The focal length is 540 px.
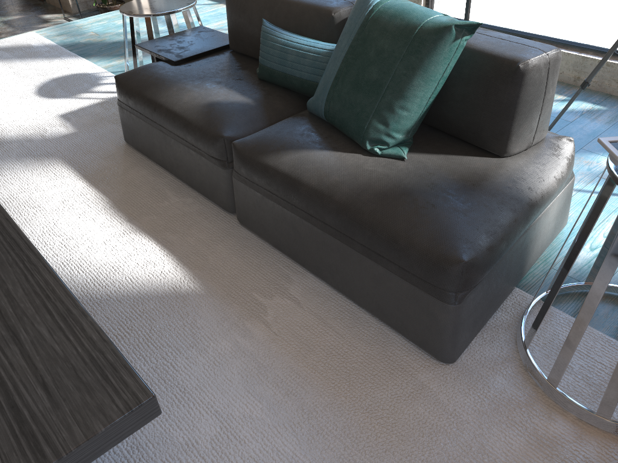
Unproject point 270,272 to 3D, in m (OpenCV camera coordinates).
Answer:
(-0.14, 0.14, 1.89)

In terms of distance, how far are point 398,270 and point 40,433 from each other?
0.95 m

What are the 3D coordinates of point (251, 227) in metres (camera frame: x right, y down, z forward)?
(-0.22, -0.02, 2.06)

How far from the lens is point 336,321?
168 centimetres

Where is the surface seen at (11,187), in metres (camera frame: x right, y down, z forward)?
(-1.38, -0.20, 2.48)

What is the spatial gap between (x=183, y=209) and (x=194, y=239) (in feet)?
0.77

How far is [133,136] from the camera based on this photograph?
2640 millimetres

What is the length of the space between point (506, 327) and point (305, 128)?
3.11ft

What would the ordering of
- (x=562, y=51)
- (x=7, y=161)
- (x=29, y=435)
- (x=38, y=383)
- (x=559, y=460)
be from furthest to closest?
1. (x=562, y=51)
2. (x=7, y=161)
3. (x=559, y=460)
4. (x=38, y=383)
5. (x=29, y=435)

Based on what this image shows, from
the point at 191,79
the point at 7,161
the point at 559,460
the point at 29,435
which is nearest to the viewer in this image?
the point at 29,435

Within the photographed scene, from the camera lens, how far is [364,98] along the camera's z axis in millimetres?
1721

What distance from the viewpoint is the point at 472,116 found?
5.66 feet

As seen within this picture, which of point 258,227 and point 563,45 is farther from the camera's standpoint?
point 563,45

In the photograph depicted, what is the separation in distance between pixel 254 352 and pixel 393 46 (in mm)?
1030

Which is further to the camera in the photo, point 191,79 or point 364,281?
point 191,79

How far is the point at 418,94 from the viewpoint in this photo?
166cm

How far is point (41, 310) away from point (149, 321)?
0.41 meters

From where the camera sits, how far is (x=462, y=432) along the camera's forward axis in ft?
4.45

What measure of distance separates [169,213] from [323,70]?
0.85 m

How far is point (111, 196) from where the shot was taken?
7.76 feet

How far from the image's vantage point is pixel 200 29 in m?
3.00

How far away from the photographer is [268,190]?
72.8 inches

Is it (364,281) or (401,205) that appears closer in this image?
(401,205)
